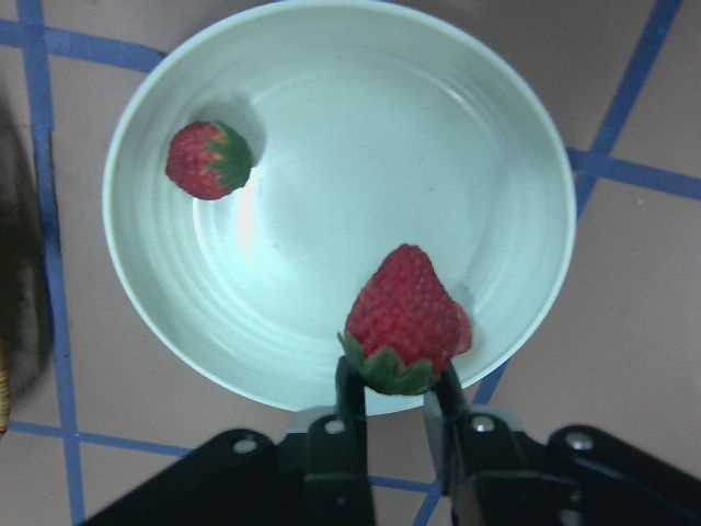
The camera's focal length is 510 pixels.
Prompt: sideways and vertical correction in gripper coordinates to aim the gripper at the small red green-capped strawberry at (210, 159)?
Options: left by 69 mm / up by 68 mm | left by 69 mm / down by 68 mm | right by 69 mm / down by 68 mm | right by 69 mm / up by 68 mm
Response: left by 69 mm / up by 68 mm

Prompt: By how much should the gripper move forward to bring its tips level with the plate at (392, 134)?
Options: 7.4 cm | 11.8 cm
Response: 7.4 cm

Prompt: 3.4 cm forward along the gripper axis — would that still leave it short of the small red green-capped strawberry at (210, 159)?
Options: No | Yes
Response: Yes

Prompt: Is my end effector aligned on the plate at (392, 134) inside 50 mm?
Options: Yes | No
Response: No

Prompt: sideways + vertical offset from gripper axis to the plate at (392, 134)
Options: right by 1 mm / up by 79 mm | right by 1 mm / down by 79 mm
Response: right by 1 mm / up by 79 mm

